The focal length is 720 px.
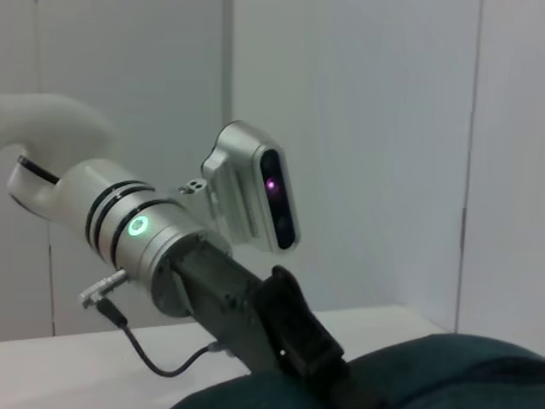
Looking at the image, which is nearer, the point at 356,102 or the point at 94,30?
the point at 356,102

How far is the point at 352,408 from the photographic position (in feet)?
1.01

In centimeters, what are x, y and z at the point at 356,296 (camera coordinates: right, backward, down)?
(11.7, -101.2, 12.9)

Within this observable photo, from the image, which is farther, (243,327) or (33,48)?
(33,48)

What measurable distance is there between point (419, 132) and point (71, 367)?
0.46 m

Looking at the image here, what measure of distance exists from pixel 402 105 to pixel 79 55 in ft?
2.41

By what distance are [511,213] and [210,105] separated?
82.5cm

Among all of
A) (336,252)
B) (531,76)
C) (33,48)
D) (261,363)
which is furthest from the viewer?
(33,48)

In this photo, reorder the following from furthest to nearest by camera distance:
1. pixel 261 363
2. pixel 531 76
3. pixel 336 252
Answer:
1. pixel 336 252
2. pixel 531 76
3. pixel 261 363

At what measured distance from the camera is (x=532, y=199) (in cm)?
69.6

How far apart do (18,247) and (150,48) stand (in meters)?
0.49

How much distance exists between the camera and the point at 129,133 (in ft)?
4.65

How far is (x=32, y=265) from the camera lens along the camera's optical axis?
147.5 centimetres

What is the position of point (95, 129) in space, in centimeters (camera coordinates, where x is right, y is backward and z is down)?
(-13.4, -54.4, -5.8)

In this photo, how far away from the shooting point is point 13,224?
4.746 ft

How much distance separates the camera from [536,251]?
0.70 metres

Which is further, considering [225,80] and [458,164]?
[225,80]

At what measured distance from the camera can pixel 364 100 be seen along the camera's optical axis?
0.94 metres

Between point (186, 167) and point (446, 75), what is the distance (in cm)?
76.2

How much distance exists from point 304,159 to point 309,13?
0.22 metres

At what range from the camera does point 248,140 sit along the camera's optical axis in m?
0.51

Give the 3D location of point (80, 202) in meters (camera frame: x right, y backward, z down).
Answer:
(-0.130, -0.483, -0.001)

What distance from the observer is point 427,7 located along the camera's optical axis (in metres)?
0.81
